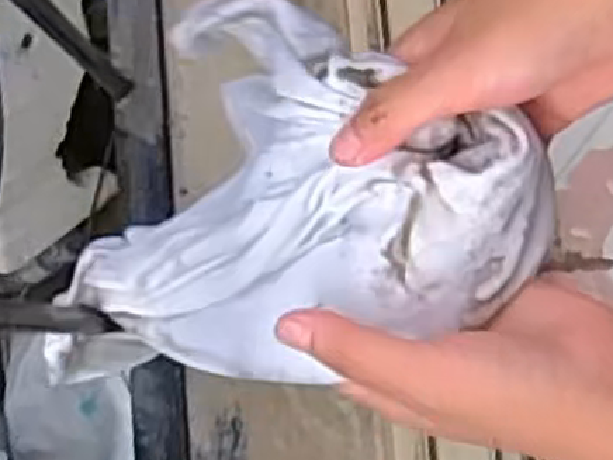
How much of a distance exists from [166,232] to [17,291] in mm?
1721

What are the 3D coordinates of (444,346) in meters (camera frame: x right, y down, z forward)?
(0.046, 0.038, 0.359)

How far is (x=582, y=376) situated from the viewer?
347mm

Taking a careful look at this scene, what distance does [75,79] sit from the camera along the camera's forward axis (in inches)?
67.85

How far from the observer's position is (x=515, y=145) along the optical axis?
36.4 centimetres

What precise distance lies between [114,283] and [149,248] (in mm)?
20

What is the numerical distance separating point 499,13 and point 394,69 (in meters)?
0.047

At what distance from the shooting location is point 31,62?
165.3 cm

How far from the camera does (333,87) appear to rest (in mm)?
386

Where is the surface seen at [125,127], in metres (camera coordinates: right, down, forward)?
(-0.098, -0.056, 0.589)

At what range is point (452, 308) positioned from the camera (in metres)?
0.382

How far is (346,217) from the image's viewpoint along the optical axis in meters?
0.396

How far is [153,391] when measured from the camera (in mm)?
573

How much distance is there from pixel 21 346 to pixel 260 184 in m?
1.778

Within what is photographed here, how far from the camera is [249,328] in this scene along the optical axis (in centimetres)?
41.9

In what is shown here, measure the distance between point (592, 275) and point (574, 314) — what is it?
8.20 inches

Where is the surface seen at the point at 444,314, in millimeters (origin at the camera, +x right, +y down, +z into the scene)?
(49, 29, 382)
